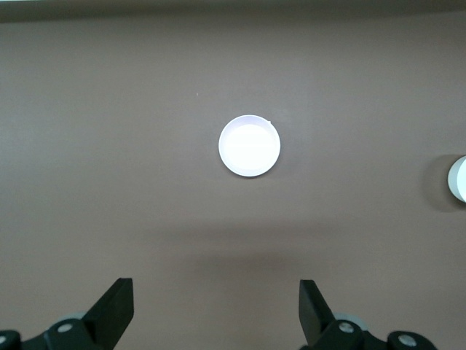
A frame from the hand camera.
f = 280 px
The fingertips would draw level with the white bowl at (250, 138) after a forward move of 17 inches.
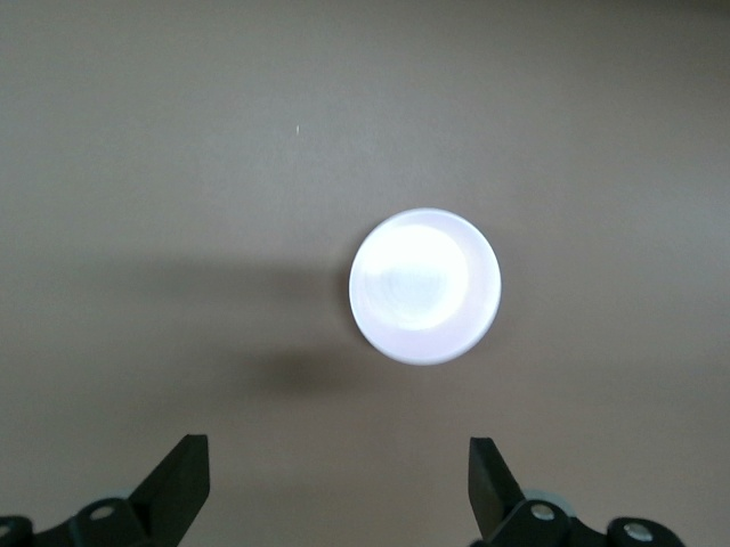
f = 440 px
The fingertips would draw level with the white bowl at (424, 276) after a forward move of 9 inches.
